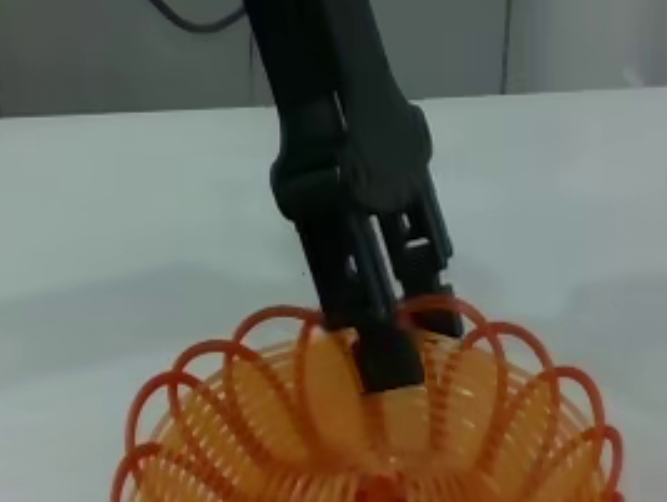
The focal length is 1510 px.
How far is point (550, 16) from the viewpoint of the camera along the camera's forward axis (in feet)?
5.94

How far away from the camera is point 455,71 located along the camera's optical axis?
2055mm

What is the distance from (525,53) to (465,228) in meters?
1.29

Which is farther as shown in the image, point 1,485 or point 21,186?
point 21,186

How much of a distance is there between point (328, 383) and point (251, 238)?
20.7cm

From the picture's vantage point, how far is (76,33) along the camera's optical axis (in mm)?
1935

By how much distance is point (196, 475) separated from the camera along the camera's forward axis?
44.7 cm

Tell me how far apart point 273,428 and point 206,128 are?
33.3 cm

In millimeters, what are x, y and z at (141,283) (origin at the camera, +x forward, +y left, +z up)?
(626, 80, -13)

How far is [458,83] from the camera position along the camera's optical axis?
6.769ft

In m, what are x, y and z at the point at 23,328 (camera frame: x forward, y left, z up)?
(0.592, 0.122, -0.031)

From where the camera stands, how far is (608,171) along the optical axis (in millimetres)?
741

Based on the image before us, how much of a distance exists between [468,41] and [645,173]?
4.308 feet

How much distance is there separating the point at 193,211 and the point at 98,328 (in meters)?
0.11

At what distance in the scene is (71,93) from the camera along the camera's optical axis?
6.473 ft

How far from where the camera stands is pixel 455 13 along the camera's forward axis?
2.01m

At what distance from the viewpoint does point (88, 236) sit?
66.4 cm

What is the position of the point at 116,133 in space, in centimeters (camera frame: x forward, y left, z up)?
(76.7, 11.0, 6.0)

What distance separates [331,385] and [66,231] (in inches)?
9.36

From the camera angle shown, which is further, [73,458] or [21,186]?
[21,186]
